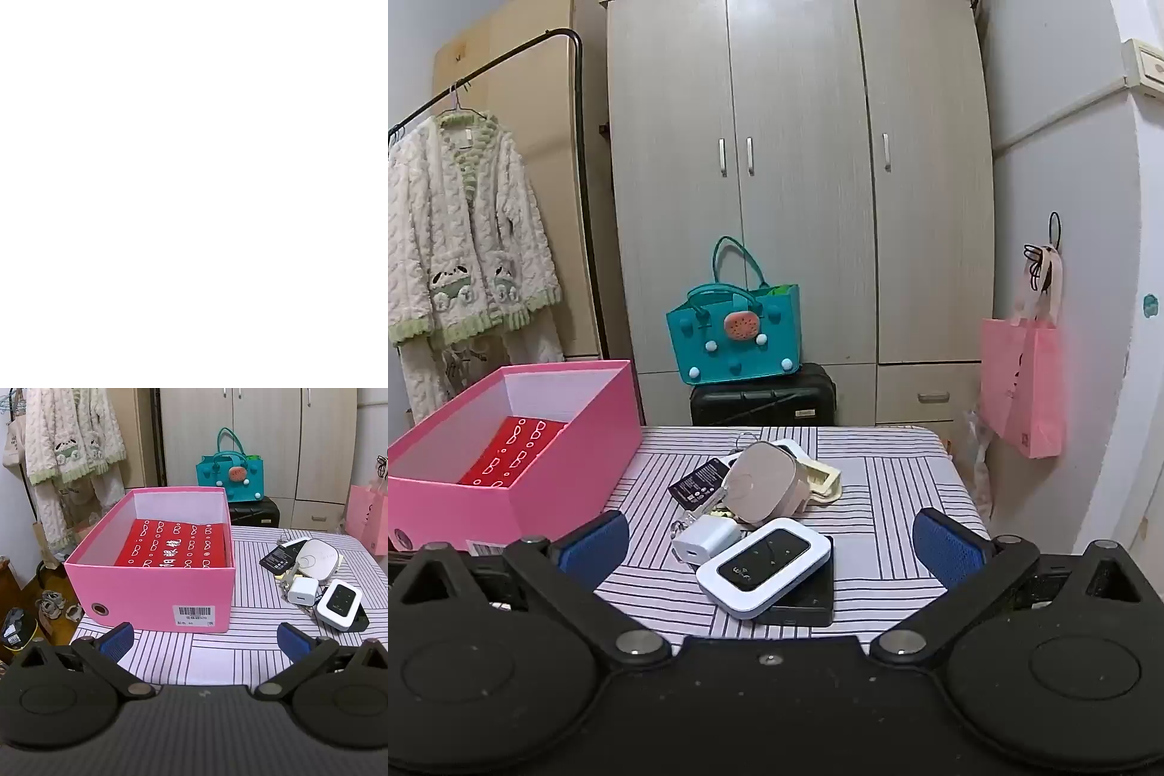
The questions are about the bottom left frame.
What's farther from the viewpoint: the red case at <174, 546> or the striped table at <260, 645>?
the red case
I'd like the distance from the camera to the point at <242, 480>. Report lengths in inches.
35.6 inches
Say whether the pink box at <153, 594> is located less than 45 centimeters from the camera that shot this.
yes
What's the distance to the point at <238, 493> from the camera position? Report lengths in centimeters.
96.1 centimeters
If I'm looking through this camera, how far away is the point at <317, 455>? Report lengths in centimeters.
91.5 centimeters
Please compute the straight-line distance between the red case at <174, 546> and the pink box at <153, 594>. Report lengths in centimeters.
19.6 centimeters
